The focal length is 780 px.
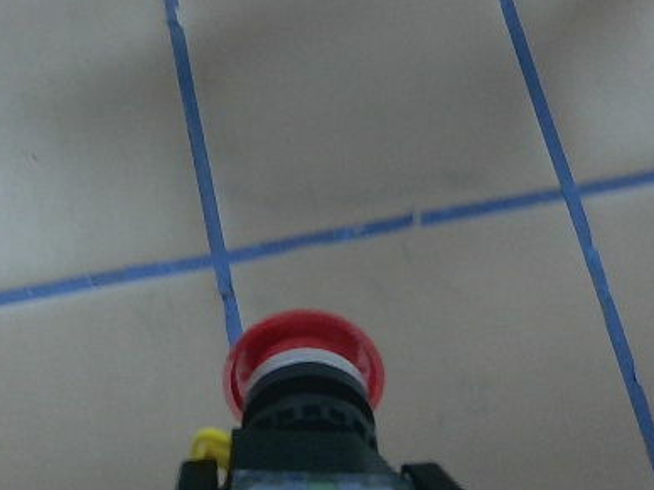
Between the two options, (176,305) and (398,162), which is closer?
(176,305)

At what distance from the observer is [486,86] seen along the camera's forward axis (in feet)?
1.837

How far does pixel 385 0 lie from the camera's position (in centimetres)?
57.0

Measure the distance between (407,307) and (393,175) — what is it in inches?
3.54

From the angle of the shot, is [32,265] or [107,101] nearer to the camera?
[32,265]

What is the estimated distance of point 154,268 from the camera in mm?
501

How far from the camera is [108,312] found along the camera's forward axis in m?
0.491

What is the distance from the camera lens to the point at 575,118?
0.561 metres

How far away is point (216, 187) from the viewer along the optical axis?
52.0 cm

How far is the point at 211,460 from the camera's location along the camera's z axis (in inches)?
6.13

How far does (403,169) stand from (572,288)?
0.134 meters

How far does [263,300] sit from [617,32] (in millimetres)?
323

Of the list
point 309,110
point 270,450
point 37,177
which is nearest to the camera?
point 270,450

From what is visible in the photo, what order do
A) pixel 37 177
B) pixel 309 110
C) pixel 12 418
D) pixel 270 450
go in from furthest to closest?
pixel 309 110 → pixel 37 177 → pixel 12 418 → pixel 270 450

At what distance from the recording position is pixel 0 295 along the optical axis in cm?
48.6

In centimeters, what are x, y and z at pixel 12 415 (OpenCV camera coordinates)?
(-19.2, 10.5, 46.8)

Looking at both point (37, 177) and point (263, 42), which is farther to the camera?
point (263, 42)

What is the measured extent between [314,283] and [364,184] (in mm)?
77

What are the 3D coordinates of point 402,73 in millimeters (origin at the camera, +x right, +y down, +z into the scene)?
(52, -121, 556)

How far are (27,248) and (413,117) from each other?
275 mm

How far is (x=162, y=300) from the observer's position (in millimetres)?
496

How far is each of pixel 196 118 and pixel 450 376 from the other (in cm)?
23.9

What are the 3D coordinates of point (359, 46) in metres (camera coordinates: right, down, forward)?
(0.023, -0.141, 0.558)
